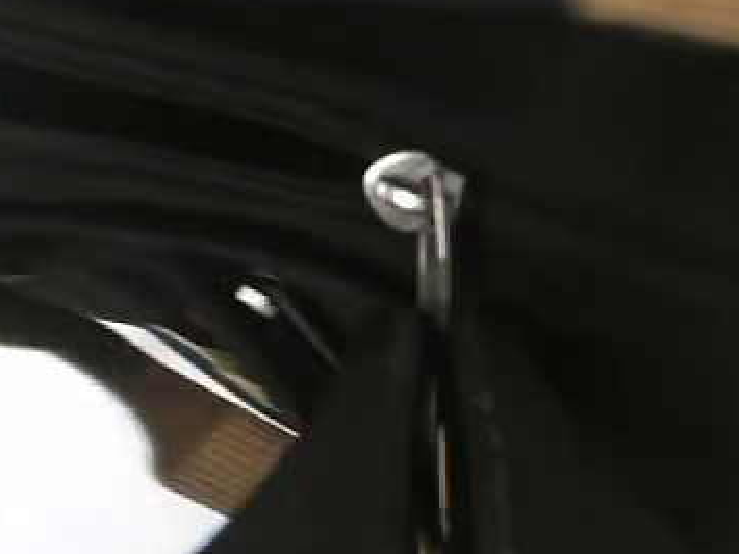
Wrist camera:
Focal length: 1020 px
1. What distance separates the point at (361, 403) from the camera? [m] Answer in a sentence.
The distance from the camera to the point at (361, 403) is 0.095 m.
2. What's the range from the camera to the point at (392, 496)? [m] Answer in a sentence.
The point at (392, 496) appears at a camera distance of 0.081 m.
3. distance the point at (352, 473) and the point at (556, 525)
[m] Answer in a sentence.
Between the point at (352, 473) and the point at (556, 525), the distance is 0.017 m.
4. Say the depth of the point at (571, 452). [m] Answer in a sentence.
From the lens, the point at (571, 452) is about 0.087 m away.
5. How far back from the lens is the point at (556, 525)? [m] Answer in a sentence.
The scene depth at the point at (556, 525) is 0.076 m.
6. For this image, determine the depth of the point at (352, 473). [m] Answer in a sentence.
The distance from the camera to the point at (352, 473) is 0.084 m.
